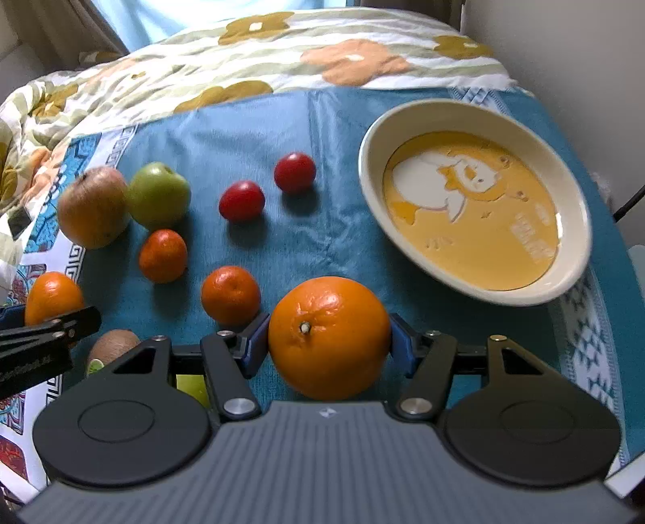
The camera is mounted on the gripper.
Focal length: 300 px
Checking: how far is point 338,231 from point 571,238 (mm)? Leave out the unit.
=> 193
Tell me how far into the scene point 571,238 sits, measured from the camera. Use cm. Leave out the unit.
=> 18.4
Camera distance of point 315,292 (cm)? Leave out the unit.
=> 12.6
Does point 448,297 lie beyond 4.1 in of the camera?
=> yes
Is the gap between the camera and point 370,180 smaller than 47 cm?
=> yes
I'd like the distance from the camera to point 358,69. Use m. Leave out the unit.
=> 0.671
